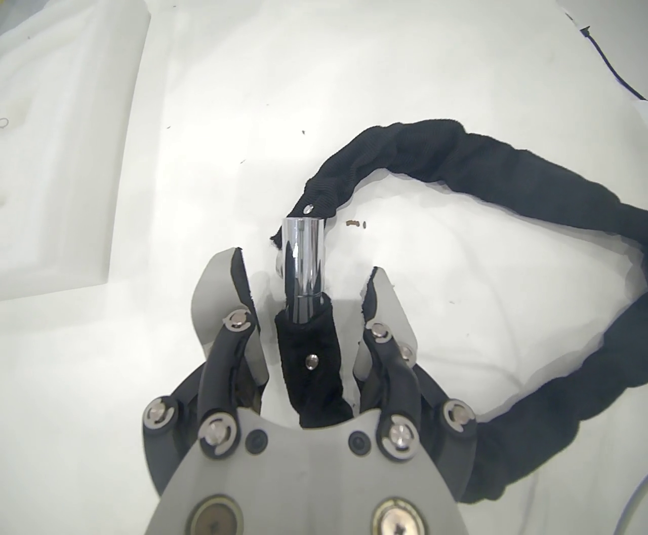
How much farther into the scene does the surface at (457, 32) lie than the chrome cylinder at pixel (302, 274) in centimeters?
The extra depth of the surface at (457, 32) over the chrome cylinder at pixel (302, 274) is 5.6 cm.

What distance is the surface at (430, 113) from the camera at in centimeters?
The estimated depth of the surface at (430, 113) from the camera is 15.3 cm.

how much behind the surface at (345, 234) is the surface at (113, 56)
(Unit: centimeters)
Compared with the surface at (345, 234), the surface at (113, 56) is farther from the lens by 4.9 cm.

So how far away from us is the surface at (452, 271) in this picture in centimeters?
Measured from the camera, the surface at (452, 271) is 12.9 cm away.

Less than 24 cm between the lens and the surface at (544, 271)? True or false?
true

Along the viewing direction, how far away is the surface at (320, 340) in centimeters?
The surface at (320, 340) has a depth from the camera of 10.9 cm.

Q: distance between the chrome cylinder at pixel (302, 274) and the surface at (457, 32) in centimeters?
The Euclidean distance from the chrome cylinder at pixel (302, 274) to the surface at (457, 32) measures 22.1 cm.

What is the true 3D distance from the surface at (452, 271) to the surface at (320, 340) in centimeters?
In the real scene, the surface at (452, 271) and the surface at (320, 340) are separated by 8.1 cm, point to point.

